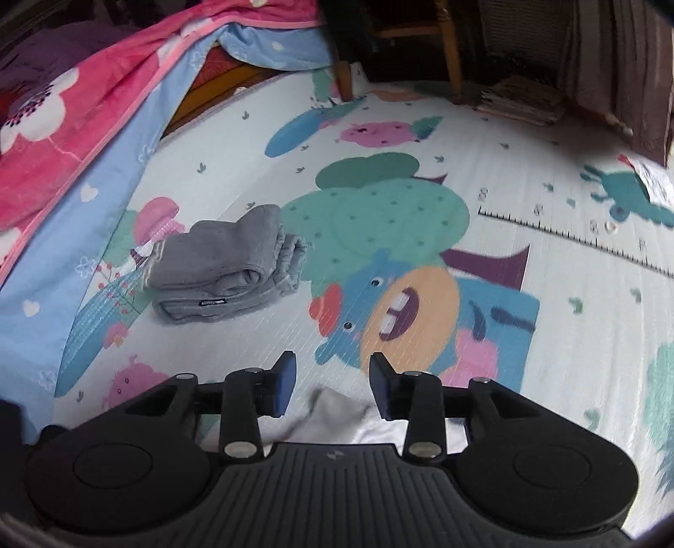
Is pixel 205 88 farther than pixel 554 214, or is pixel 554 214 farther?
pixel 205 88

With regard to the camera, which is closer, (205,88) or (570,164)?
(570,164)

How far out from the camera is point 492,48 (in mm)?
782

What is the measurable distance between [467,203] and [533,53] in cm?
83.7

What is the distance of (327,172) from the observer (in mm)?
613

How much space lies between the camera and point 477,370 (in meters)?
0.29

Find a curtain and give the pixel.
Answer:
[623, 68]

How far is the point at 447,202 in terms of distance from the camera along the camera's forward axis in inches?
18.21

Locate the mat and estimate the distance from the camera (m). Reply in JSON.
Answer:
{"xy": [547, 329], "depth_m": 0.290}

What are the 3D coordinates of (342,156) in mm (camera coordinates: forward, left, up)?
(643, -24, 278)

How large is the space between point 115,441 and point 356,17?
38.62 inches

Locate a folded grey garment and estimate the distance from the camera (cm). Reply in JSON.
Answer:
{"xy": [227, 265], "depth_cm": 36.8}

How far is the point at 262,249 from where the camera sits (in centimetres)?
36.8

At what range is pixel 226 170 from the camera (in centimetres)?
66.4

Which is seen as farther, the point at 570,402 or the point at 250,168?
the point at 250,168

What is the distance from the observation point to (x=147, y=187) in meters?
0.52

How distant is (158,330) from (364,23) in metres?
0.91

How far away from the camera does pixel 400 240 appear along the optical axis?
1.429ft

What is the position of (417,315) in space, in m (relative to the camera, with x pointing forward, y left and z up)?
(0.353, -0.100, -0.037)

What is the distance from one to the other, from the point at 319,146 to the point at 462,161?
1.135ft
